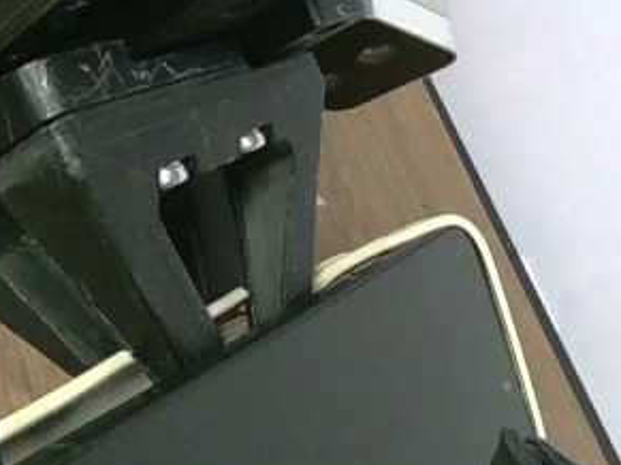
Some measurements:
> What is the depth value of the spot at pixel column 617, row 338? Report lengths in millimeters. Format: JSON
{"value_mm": 608}
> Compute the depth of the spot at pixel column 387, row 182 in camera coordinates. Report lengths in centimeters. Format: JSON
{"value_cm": 58.9}
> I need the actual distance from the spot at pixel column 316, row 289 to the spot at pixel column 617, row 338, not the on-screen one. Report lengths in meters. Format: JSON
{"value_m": 0.496}
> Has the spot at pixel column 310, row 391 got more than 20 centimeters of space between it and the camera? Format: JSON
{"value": false}
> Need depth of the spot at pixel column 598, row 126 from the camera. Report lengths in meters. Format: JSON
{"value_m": 0.616}
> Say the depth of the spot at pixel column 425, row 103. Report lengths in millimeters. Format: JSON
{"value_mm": 671}
